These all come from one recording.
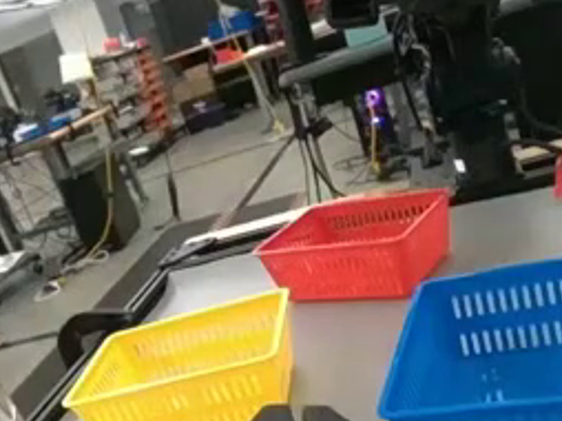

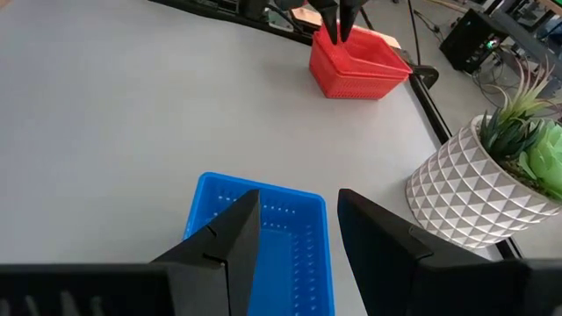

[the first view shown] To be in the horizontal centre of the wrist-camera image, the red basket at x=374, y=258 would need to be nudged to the left.
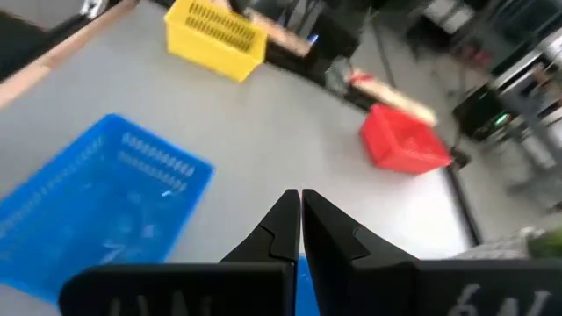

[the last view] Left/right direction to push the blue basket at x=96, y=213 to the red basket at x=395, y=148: right.
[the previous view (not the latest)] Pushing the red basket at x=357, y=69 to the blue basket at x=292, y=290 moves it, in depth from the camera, closer
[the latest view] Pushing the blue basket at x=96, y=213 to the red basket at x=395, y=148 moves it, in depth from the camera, farther
